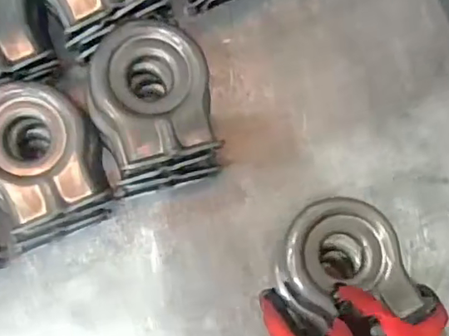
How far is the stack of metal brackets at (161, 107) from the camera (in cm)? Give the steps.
Opposite edges: (151, 19), (151, 190)
Physical span: about 15.3 cm
Span in pixels = 190 - 19 = 171 px
Focal length: about 550 px
Depth = focal length * physical span / span in pixels = 550 * 15.3 / 171 = 49.2 cm
